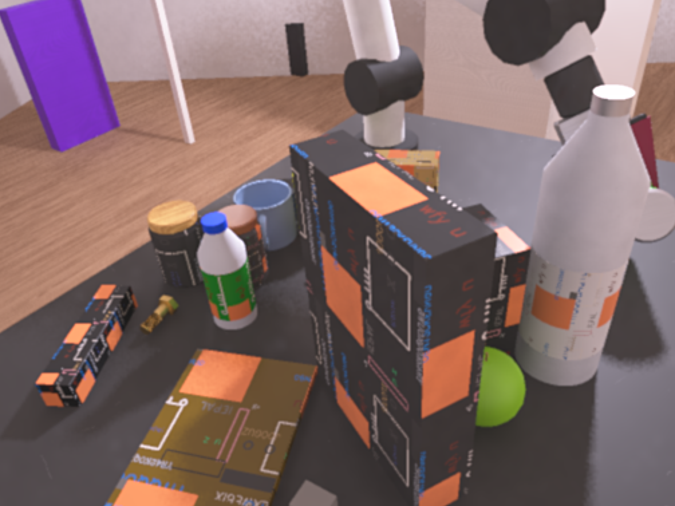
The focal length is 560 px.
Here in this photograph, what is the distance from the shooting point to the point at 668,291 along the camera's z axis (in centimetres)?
73.7

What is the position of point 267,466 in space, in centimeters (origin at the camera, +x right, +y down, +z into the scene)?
(-7.0, 21.1, 55.0)

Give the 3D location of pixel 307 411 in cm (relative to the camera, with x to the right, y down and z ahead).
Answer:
(-3.3, 17.5, 61.4)

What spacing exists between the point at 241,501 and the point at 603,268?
0.40 m

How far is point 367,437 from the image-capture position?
0.56 meters

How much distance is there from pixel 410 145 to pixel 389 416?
0.67 metres

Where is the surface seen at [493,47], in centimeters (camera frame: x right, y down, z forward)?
(19.9, -26.3, 72.9)

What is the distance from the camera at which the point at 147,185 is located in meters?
2.50

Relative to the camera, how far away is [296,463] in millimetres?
562

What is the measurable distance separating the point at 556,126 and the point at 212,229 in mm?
456

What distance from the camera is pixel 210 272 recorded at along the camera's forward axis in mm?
676

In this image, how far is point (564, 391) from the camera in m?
0.62

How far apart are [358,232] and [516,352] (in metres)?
0.33

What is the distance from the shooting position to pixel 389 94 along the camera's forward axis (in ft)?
3.22

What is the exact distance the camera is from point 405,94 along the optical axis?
100.9 cm

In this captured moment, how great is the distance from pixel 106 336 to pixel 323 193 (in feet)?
1.32

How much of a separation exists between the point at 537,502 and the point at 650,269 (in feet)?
1.32

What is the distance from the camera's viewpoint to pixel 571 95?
70.6 cm
